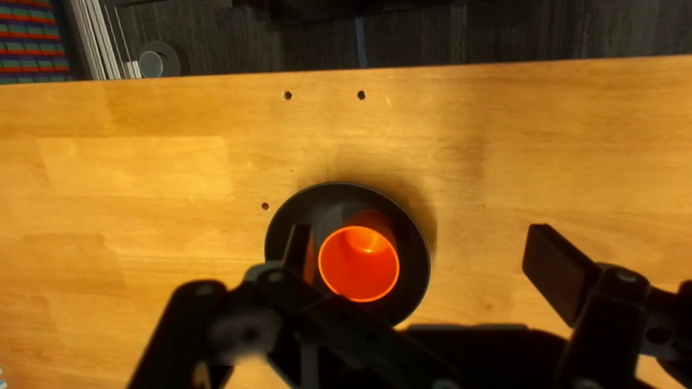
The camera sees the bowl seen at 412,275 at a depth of forty-five centimetres.
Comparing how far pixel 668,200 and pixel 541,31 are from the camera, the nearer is pixel 668,200.
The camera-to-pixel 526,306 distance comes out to forty-five centimetres.
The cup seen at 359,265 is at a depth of forty-four centimetres.
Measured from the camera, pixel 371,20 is one hundred seventeen centimetres away.
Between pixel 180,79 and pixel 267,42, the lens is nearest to pixel 180,79.
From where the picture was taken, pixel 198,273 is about fifty-five centimetres away.
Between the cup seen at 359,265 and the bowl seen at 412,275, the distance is six centimetres.
